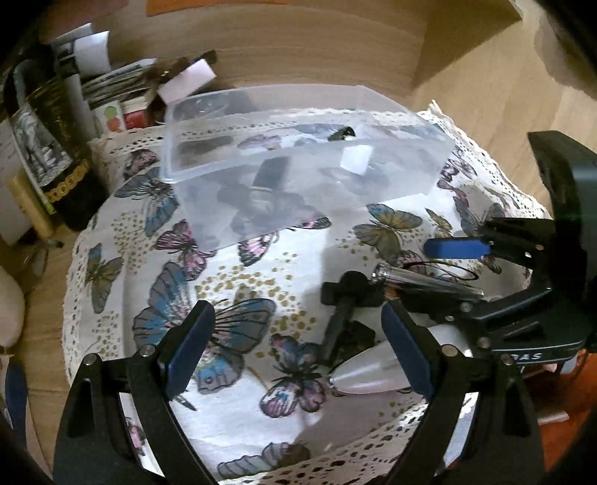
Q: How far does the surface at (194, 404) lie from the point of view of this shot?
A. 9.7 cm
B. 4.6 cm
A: A
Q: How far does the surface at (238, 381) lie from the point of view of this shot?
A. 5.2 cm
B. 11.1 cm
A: B
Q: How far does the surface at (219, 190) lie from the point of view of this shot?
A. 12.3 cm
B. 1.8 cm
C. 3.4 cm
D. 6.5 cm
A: A
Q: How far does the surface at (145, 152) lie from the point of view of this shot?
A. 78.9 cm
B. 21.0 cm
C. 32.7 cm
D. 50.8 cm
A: B
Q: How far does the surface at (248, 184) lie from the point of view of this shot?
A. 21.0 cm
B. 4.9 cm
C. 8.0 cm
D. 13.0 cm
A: D
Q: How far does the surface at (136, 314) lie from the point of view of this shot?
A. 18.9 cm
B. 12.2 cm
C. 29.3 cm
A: B
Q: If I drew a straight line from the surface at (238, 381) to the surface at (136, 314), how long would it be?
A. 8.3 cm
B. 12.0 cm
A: A
